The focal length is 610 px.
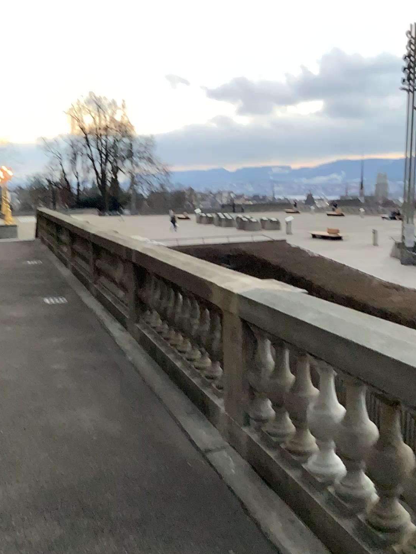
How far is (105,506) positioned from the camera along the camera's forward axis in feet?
10.8

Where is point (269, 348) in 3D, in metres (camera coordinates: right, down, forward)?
(0.37, 0.43, 3.67)

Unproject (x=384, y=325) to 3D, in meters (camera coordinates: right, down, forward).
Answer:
(0.79, 0.22, 2.75)

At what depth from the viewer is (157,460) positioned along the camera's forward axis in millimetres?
3863

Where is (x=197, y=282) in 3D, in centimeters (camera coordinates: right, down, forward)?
(-8, 5, 451)

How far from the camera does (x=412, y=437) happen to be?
7.99 ft

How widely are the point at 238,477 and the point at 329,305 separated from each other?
1.22 meters

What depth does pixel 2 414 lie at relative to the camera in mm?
4648

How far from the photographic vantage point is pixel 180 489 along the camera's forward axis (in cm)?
349

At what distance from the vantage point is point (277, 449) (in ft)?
11.5

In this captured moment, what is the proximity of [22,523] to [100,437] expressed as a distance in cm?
113

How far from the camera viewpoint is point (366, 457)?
2.70m

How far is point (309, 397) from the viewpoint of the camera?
3.19 meters

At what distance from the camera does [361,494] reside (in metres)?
2.73
